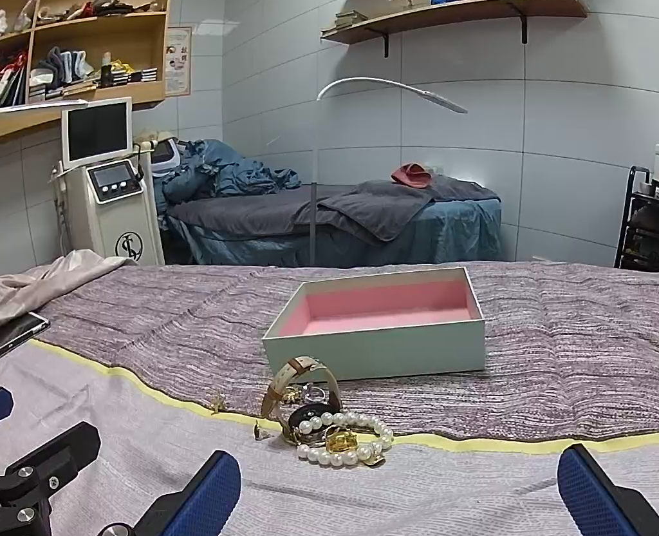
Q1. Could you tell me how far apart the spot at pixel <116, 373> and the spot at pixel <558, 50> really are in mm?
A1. I get 1584 millimetres.

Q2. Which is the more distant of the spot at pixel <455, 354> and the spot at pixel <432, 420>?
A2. It's the spot at pixel <455, 354>.

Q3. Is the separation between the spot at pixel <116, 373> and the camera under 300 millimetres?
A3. No

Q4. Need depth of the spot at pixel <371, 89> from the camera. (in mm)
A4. Roughly 1816 millimetres from the viewpoint.

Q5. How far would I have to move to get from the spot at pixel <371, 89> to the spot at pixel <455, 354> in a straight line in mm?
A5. It's about 1781 millimetres.

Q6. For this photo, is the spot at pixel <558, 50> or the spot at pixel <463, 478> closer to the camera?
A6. That would be the spot at pixel <463, 478>.

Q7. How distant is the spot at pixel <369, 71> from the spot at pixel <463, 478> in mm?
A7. About 1948 millimetres apart.

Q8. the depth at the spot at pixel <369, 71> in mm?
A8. It's about 1799 millimetres away.

